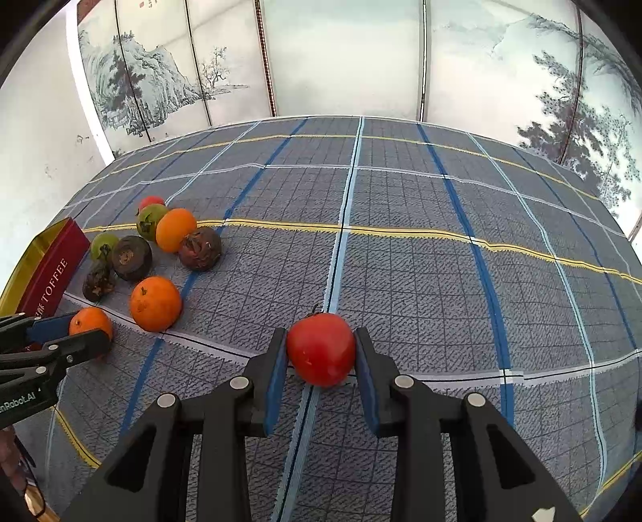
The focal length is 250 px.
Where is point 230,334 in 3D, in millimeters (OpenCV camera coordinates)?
(-51, 36, 134)

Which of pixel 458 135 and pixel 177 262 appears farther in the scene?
pixel 458 135

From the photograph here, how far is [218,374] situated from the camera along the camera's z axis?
0.388ft

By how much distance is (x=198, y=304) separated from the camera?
149 millimetres

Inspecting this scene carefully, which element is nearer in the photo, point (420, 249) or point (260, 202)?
point (420, 249)

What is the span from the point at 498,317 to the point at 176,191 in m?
0.349

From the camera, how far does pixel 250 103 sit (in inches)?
29.41

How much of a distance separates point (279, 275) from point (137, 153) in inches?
25.07

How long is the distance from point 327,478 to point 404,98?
84.2 centimetres

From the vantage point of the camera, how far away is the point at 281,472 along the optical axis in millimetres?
86

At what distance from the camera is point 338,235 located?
0.181 meters

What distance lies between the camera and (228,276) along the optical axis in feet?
0.535

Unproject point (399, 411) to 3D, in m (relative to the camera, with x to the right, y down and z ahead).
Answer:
(0.025, 0.043, 0.065)

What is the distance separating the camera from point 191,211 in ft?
0.735

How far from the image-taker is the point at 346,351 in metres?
0.100

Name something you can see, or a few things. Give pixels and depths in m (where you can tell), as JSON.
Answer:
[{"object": "plaid blue-grey tablecloth", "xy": [401, 261], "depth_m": 0.160}, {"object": "folding screen", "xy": [168, 80]}, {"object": "red tomato", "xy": [321, 348], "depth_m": 0.099}]

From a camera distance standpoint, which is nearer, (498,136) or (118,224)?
(118,224)

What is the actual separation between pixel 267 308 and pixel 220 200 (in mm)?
144
